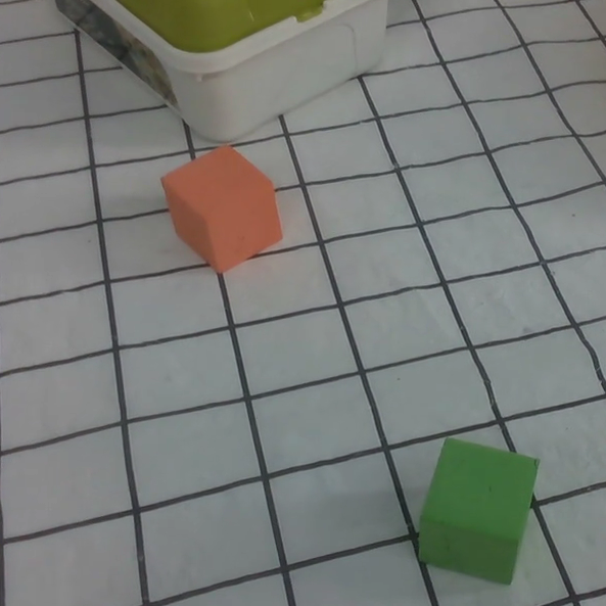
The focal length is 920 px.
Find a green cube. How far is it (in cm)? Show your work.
Position in the image: (481, 491)
Opposite edges: (460, 572), (491, 449)
Span in pixels = √((491 − 460)² + (572 − 449)²) = 127 px
Actual span ≈ 4.8 cm
Depth = focal length × actual span / span in pixels = 920 × 4.8 / 127 = 34.8 cm
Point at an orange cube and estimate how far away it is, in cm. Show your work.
Position in the image: (218, 189)
Opposite edges: (198, 157), (249, 257)
Span in pixels = √((249 − 198)² + (257 − 157)²) = 112 px
Actual span ≈ 5.2 cm
Depth = focal length × actual span / span in pixels = 920 × 5.2 / 112 = 42.7 cm
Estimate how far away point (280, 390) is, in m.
0.407
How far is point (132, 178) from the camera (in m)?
0.489
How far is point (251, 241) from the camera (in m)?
0.449
